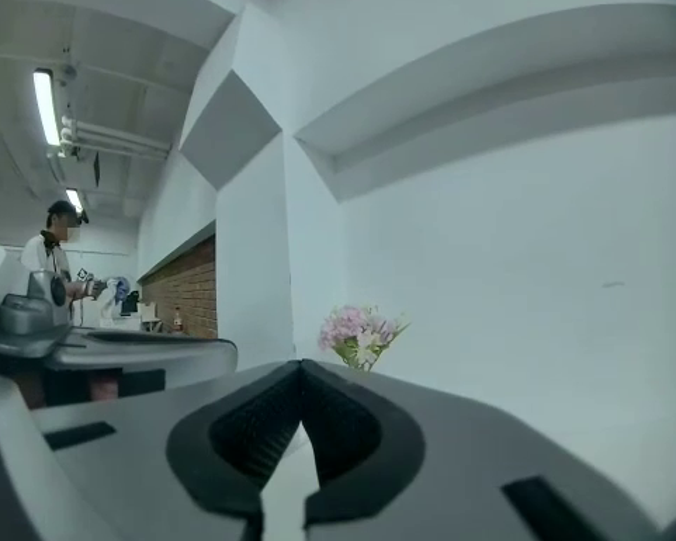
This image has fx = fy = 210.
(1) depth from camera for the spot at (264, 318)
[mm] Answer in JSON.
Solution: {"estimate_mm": 456}
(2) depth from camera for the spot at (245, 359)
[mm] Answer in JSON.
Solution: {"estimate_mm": 506}
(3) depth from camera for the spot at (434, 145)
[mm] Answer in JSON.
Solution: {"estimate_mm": 410}
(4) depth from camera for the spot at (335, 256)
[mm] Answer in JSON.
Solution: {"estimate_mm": 532}
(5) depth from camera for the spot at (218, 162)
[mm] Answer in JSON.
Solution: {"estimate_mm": 551}
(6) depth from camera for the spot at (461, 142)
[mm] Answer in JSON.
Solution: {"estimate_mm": 378}
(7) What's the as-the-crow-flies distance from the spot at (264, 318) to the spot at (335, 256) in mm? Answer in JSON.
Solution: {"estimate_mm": 227}
